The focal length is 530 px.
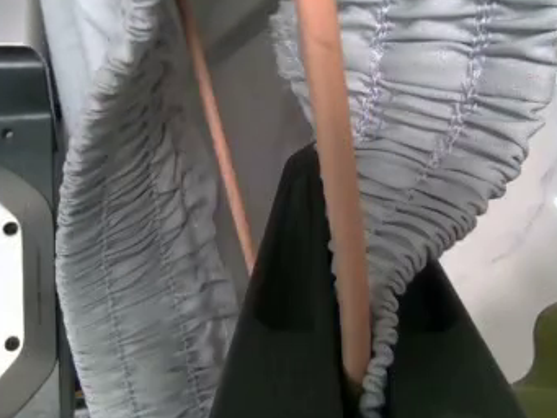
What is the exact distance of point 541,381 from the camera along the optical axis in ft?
2.21

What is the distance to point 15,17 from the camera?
29.3cm

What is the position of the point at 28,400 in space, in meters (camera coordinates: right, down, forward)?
(-0.133, 0.102, 0.289)

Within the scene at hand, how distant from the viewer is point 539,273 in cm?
130.7

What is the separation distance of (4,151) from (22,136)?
0.01 metres

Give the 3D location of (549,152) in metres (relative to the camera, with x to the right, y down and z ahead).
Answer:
(0.731, -0.153, 1.392)

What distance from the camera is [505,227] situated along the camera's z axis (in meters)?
1.31

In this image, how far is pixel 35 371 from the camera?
0.940 feet

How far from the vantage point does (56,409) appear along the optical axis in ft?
0.96

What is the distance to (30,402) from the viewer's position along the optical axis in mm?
290

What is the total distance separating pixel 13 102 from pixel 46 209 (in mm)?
67

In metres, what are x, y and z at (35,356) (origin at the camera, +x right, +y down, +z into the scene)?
(-0.129, 0.078, 0.286)

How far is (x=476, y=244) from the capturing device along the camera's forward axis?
1270 mm

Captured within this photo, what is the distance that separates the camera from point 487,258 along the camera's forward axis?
1275 millimetres
